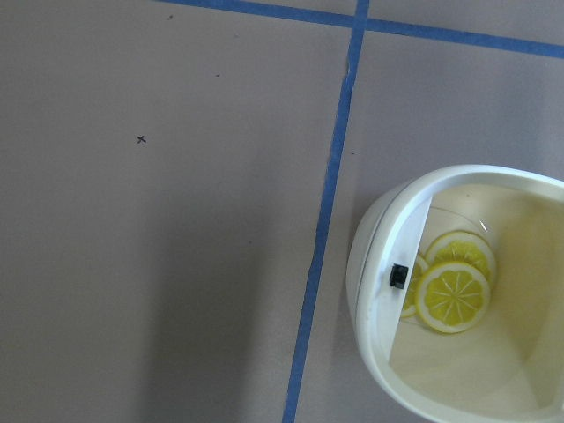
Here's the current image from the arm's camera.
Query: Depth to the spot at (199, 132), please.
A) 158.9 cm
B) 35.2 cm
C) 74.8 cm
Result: B
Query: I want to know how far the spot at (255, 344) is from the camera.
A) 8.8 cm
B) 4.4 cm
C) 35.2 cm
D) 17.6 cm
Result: C
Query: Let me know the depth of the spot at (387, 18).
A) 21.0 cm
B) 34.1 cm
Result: B
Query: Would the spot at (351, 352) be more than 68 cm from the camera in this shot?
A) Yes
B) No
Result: B
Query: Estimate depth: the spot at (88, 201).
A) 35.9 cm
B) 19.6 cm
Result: A
